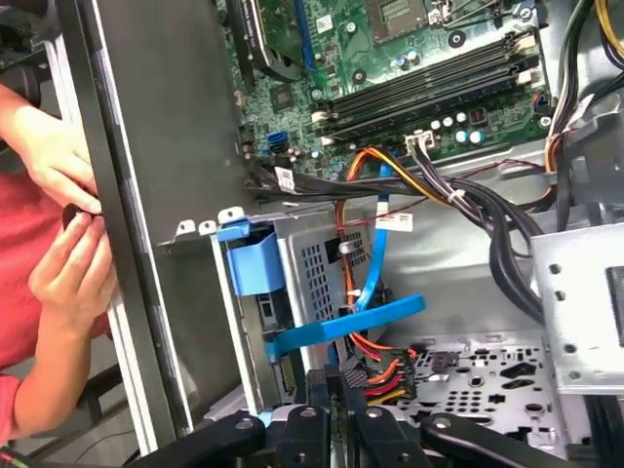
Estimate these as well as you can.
nearest to cam (the surface at column 459, row 30|the surface at column 170, row 350): surface at column 170, row 350
depth at the surface at column 433, row 179 (millimetres): 242
the blue bracket at column 254, row 259 depth from viewpoint (millimetres): 206
the surface at column 446, row 401 distance from viewpoint (millimetres): 237
farthest of the surface at column 441, row 408 and the surface at column 31, row 240: surface at column 31, row 240
depth of the surface at column 98, row 266 (millimetres): 436
